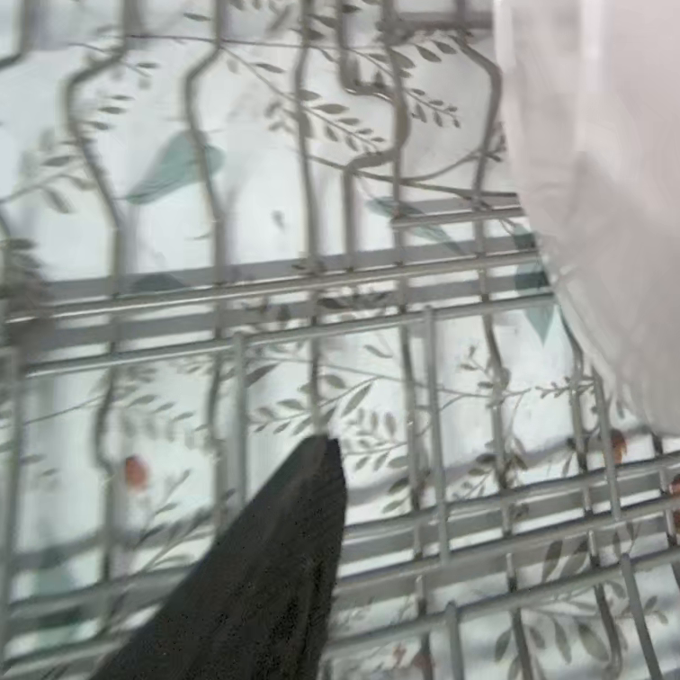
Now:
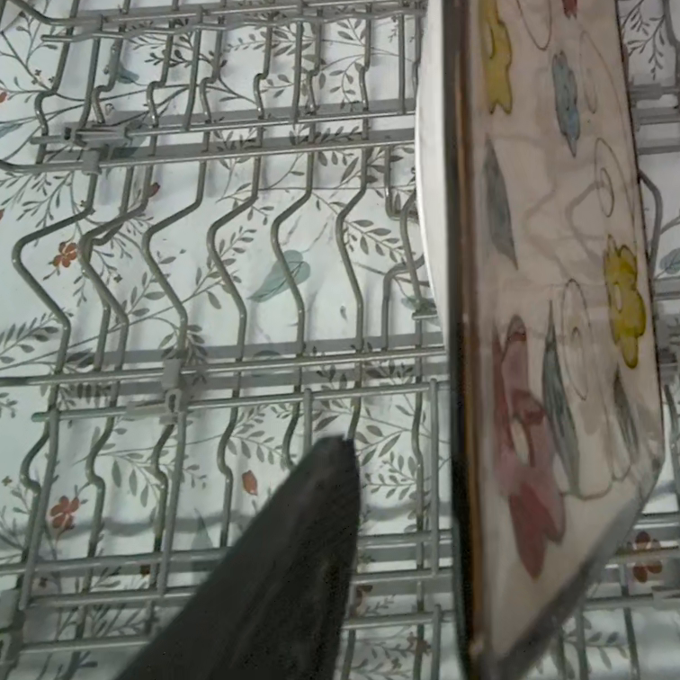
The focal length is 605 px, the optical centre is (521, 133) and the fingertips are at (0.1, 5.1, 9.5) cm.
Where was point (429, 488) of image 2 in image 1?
[427, 449]
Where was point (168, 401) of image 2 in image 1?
out of view
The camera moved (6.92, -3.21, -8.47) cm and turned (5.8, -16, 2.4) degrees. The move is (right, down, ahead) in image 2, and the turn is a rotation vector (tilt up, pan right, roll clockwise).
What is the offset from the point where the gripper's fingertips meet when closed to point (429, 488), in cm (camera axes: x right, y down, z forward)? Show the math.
In image 1: (427, 449)
Lens distortion: small
Corrected for the turn = (427, 449) rotated by (-5.8, 16, -2.4) degrees = (612, 532)
Disparity in x = 612 - 429 = 183 px
Pixels from centre = 612 - 521 = 91 px
Depth = (focal length * move right - pixels from centre * move ahead) / disparity = (605 * 6.92 - 91 * (-8.47)) / 183 = (4186.6 - (-770.77)) / 183 = 4957.37 / 183 = 27.1 cm
Right of the camera: about -4.1 cm
Down from the camera: about 14.9 cm
From the fingertips = (right, down, depth) - fingertips = (-4.1, 14.9, 27.1) - (0.1, 5.1, 9.5) = (-4.2, 9.8, 17.6) cm
If I closed now, would that point be between the fingertips? no
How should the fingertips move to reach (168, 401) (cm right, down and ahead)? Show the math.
In image 1: out of view, so can't triangulate
Estimated depth: about 28.7 cm
Right of the camera: about -16.8 cm
Down from the camera: about 11.9 cm
From the fingertips = (right, down, depth) - fingertips = (-16.8, 11.9, 28.7) - (0.1, 5.1, 9.5) = (-16.9, 6.8, 19.2) cm
If I closed now, would that point be between the fingertips? no
